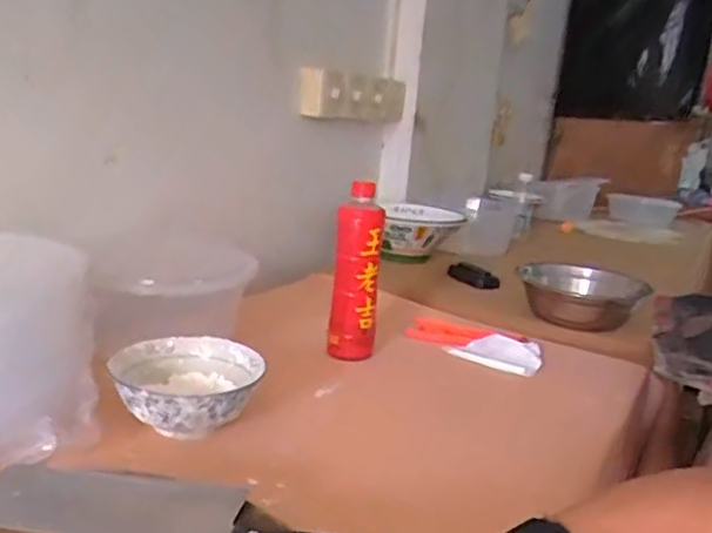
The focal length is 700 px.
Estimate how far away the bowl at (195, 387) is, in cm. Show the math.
Opposite edges: (107, 368), (266, 363)
Real size: about 15.8 cm
Apparent size = sqrt((266 - 107)^2 + (368 - 363)^2) = 159 px
Depth = focal length * real size / apparent size = 700 * 15.8 / 159 = 69.6 cm
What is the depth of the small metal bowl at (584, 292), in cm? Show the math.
Opposite edges: (517, 274), (653, 291)
Real size: about 21.7 cm
Apparent size = sqrt((653 - 517)^2 + (291 - 274)^2) = 137 px
Depth = focal length * real size / apparent size = 700 * 21.7 / 137 = 110.9 cm
